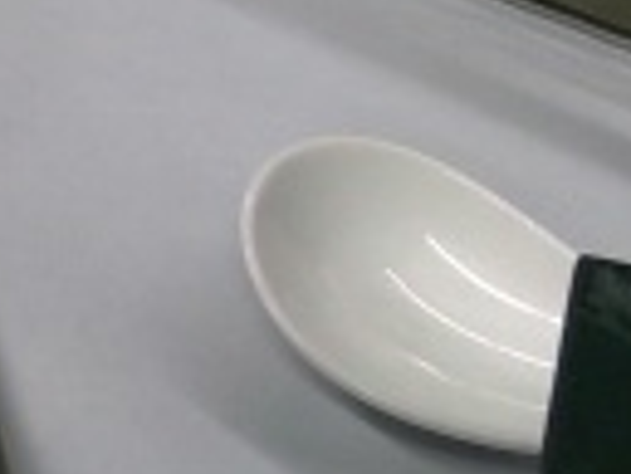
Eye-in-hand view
Tell me how far into the scene the ladle at (398,280) sits, measured from the camera.
Close to 6.2 in.
What's the depth to pixel (163,227)?
6.8 in, roughly.
Along the viewing direction, how far away is pixel (437,173)?
Depth: 6.5 in.
Find the depth of pixel (604,163).
The depth is 7.5 in.
In three-dimensional space, how far apart are pixel (550,7) and the ladle at (398,280)?
About 3.2 in.
Of pixel (511,461) and pixel (26,51), which is a longer way from the camera?
Pixel (26,51) is further.
Checking: how far is pixel (550,7) from my camera right now?
About 8.4 in from the camera.
Give the depth of pixel (168,408) relative to the camera.
The depth is 6.0 in.
